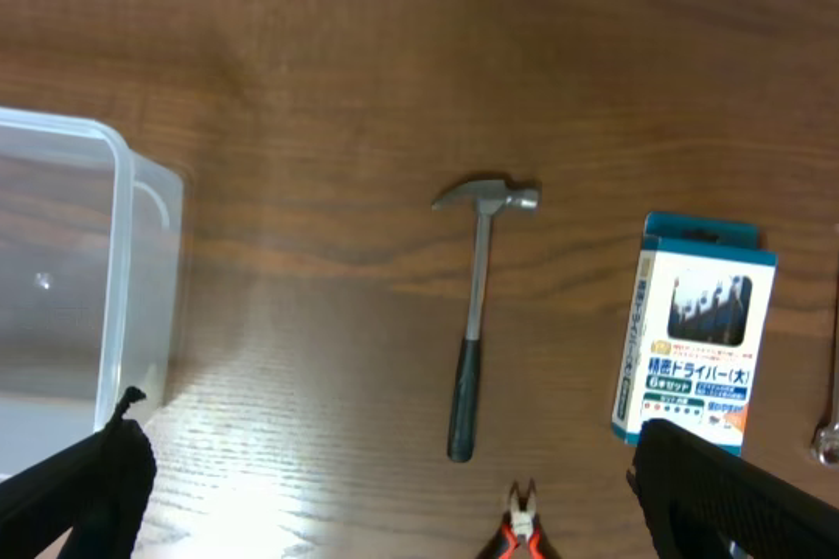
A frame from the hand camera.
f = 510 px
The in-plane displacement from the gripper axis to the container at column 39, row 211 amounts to 22.9 cm left and 2.5 cm down.
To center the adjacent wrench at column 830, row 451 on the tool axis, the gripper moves 29.8 cm right and 17.6 cm down.
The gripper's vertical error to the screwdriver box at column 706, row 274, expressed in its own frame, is 5.6 cm down.
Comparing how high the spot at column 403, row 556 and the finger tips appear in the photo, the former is lower.
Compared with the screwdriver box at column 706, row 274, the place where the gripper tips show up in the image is lower.
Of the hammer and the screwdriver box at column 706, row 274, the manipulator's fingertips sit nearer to the hammer.
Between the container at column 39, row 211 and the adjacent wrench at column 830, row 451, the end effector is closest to the container.
